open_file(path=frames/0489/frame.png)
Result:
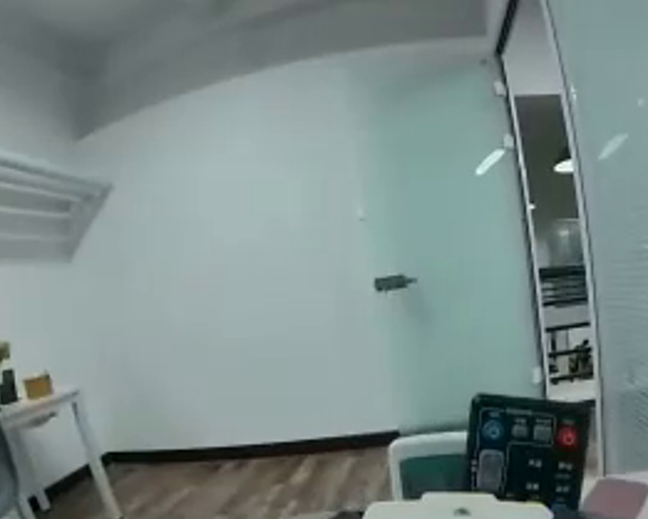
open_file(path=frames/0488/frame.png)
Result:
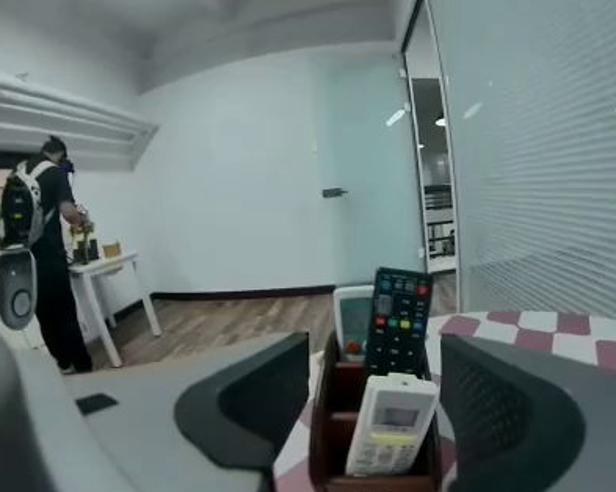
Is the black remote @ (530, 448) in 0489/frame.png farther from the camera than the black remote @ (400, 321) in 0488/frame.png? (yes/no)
No.

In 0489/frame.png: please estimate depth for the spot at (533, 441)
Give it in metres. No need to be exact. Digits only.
0.1

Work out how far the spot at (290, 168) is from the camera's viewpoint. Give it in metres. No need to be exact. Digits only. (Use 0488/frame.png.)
2.2

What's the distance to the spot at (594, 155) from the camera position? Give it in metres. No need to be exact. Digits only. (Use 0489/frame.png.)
0.9

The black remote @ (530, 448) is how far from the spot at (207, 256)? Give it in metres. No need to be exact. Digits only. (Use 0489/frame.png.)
2.6

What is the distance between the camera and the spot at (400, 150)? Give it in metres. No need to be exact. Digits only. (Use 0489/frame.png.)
2.2

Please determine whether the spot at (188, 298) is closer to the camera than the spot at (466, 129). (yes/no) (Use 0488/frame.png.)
No.

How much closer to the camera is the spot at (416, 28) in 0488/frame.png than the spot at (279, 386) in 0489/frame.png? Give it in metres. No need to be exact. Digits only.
1.0

